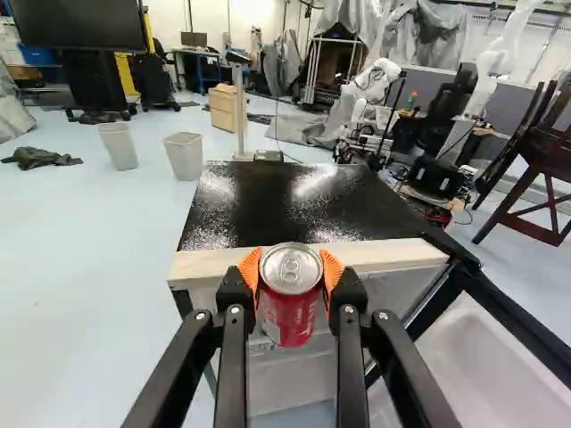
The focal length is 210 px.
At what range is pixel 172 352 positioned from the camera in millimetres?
101

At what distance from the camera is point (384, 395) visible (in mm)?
523

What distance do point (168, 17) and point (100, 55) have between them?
334.2 cm

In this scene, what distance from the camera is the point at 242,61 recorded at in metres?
1.868

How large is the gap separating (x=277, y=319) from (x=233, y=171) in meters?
0.430

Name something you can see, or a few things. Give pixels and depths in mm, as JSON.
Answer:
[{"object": "fridge", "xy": [286, 209], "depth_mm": 424}]

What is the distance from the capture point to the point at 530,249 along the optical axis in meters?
1.784

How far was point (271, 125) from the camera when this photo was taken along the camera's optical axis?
4.020 m

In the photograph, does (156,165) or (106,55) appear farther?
(106,55)

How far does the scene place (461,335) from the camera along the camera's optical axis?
33.1 centimetres

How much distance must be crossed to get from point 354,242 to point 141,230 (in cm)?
161.7

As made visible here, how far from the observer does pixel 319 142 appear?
128.57 inches

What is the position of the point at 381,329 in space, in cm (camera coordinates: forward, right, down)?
(11.5, 4.7, 5.8)

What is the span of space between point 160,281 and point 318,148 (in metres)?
2.831

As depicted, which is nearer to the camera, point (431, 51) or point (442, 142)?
point (442, 142)

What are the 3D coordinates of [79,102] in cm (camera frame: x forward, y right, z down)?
(309.7, -323.8, -183.3)

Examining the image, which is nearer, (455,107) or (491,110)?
(455,107)

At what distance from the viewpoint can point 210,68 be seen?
5524 millimetres
